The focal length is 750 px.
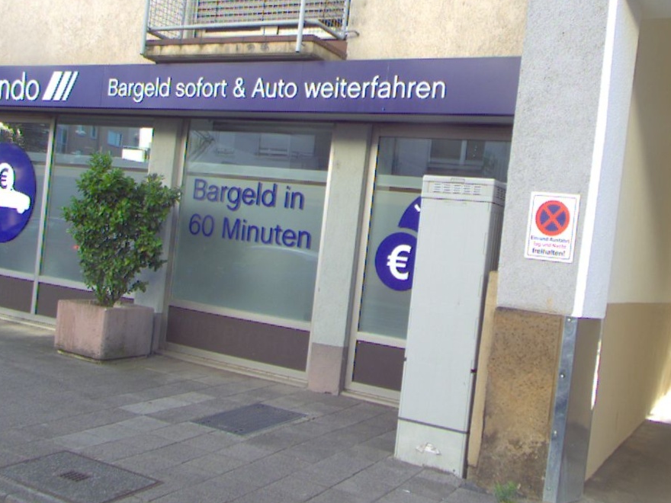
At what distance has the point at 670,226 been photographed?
8041 mm

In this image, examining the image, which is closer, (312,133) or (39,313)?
(312,133)

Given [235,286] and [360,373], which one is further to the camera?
[235,286]

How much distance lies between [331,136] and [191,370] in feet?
9.45

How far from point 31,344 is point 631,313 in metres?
5.84

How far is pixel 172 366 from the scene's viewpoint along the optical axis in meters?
7.51

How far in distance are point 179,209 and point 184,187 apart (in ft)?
1.45

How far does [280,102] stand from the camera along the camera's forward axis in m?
6.77

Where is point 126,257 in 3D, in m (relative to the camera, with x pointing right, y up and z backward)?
(-2.06, -0.07, -7.48)

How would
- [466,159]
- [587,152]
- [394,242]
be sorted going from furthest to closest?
[466,159], [394,242], [587,152]

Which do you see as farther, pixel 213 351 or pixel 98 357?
pixel 213 351

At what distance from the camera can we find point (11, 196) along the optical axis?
9355mm

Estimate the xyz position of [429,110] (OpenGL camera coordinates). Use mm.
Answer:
(755, 1079, -6034)

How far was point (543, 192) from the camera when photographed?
4.64 metres

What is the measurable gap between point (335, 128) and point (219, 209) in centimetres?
178

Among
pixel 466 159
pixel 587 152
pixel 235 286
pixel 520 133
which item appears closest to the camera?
pixel 587 152

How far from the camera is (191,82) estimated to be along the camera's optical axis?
7.29 meters

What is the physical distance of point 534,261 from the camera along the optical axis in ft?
15.2

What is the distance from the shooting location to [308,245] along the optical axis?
23.6 feet

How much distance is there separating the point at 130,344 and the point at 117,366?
1.00 ft

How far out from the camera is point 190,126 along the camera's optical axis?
8.02 metres

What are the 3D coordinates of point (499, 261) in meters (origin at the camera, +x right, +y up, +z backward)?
(1.09, -0.07, -5.02)

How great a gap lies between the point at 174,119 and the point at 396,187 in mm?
2597
